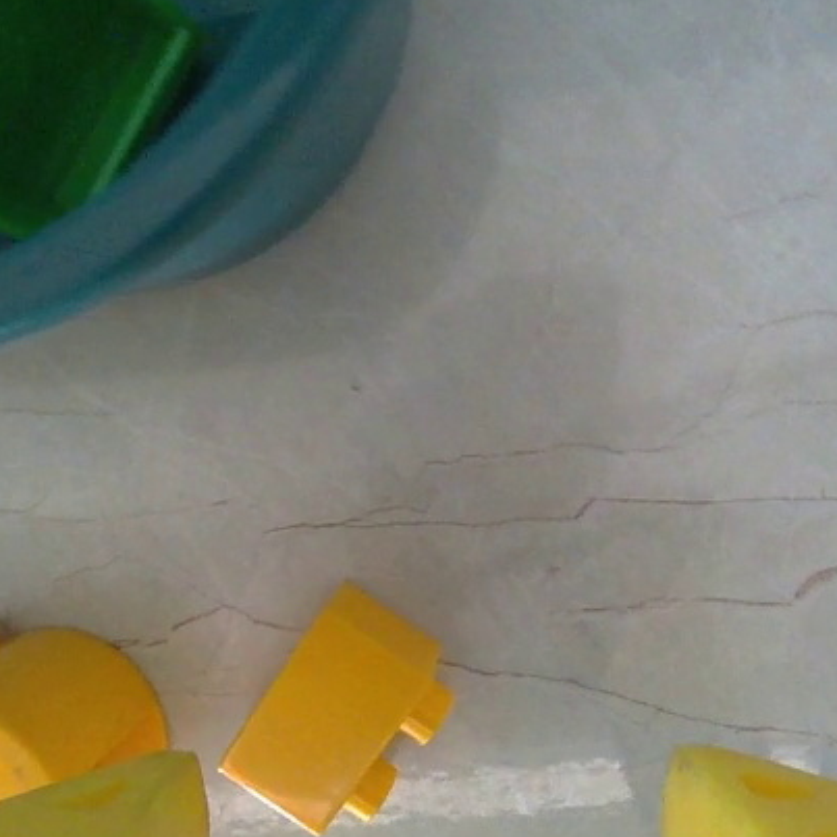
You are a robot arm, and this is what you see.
* **lateral correction for the small yellow lego @ (337, 709):** left
* **the small yellow lego @ (337, 709) approach depth from fingertips:** 2.4 cm
